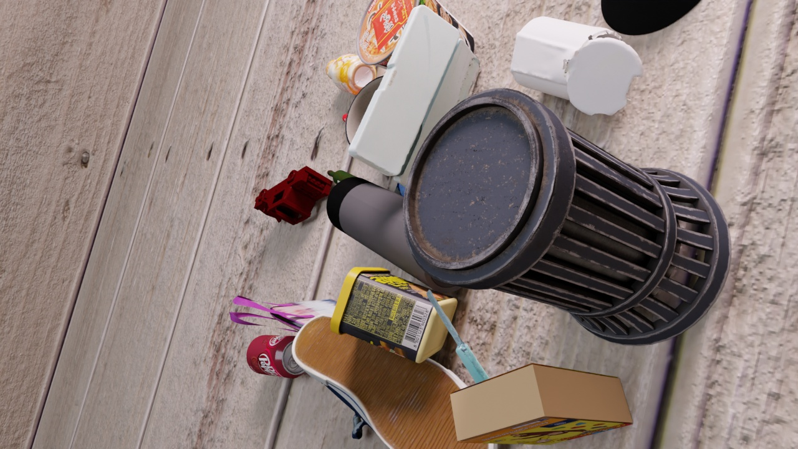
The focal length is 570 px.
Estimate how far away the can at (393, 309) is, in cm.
63.4
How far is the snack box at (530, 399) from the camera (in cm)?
48.5
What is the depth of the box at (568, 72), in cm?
57.2
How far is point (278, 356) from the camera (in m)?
0.870
